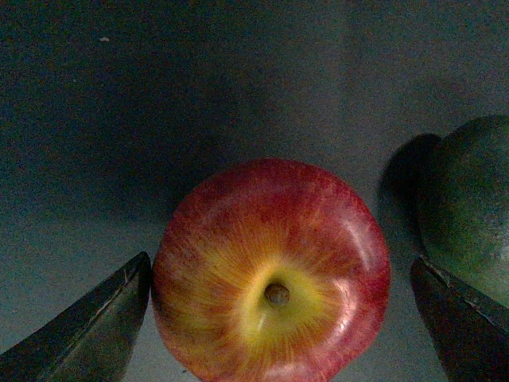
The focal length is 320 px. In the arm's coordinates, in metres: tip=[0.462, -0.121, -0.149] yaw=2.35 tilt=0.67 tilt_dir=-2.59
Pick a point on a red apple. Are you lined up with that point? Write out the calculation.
Red apple: at (270, 271)
Going straight down, the gripper lands at: (279, 265)
Error right in the image: about -0.006 m
Error up in the image: about 0.000 m
Image right, in the arm's axes = (cos(yaw), sin(yaw)) = (cos(2.35), sin(2.35)) = (-0.703, 0.711)
Image up, in the arm's axes = (-sin(yaw), cos(yaw)) = (-0.711, -0.703)
Move = error right * image right + error up * image up = -0.006 * (-0.703, 0.711) + 0.000 * (-0.711, -0.703) = (0.004, -0.004) m
Target = tip + move = (0.462, -0.121) + (0.004, -0.004) = (0.466, -0.125) m
Length of the move = sqrt(0.004^2 + (-0.004)^2) = 0.006 m
Lined up (within 0.02 m)? 0.006 < 0.02, so yes
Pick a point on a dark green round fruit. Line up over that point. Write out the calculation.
Dark green round fruit: at (465, 200)
Going straight down, the gripper lands at: (279, 265)
Error right in the image: about 0.076 m
Error up in the image: about 0.024 m
Image right, in the arm's axes = (cos(yaw), sin(yaw)) = (cos(2.35), sin(2.35)) = (-0.703, 0.711)
Image up, in the arm's axes = (-sin(yaw), cos(yaw)) = (-0.711, -0.703)
Move = error right * image right + error up * image up = 0.076 * (-0.703, 0.711) + 0.024 * (-0.711, -0.703) = (-0.070, 0.037) m
Target = tip + move = (0.462, -0.121) + (-0.070, 0.037) = (0.392, -0.084) m
Length of the move = sqrt((-0.070)^2 + 0.037^2) = 0.079 m
Lined up to begin with (within 0.02 m)? 0.079 >= 0.02, so no
